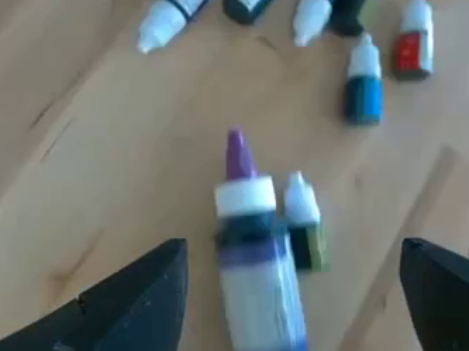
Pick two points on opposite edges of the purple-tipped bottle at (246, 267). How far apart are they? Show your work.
Physical span: about 3.2 cm
Edges: (220, 272), (293, 259)
Apparent span = sqrt((293 - 220)^2 + (272 - 259)^2) = 74 px
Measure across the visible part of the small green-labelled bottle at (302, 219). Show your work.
Physical span: about 5.0 cm
Edges: (292, 174), (315, 271)
Apparent span = sqrt((315 - 292)^2 + (271 - 174)^2) = 100 px
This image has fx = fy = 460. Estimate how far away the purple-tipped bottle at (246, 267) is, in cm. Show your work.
Depth = focal length * physical span / apparent span = 460 * 3.2 / 74 = 19.9 cm
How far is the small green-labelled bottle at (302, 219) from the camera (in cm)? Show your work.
Depth = focal length * physical span / apparent span = 460 * 5.0 / 100 = 23.0 cm
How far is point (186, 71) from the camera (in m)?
0.231
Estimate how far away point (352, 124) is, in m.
0.248
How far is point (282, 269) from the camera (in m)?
0.201
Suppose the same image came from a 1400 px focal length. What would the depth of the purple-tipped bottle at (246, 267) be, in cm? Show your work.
Depth = focal length * physical span / apparent span = 1400 * 3.2 / 74 = 60.5 cm
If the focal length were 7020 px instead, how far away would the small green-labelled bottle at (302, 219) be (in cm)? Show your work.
Depth = focal length * physical span / apparent span = 7020 * 5.0 / 100 = 351.0 cm
